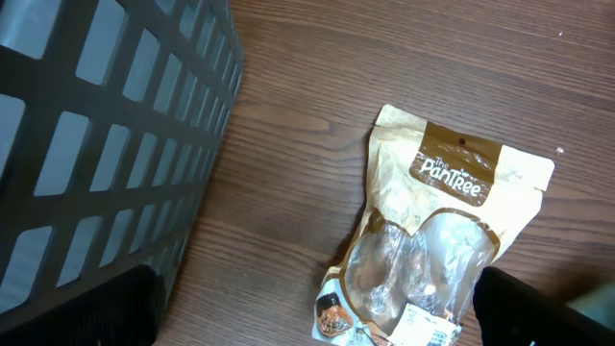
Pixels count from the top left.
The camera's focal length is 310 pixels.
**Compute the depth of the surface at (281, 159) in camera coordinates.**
307 mm

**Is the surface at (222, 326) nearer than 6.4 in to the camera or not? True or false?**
false

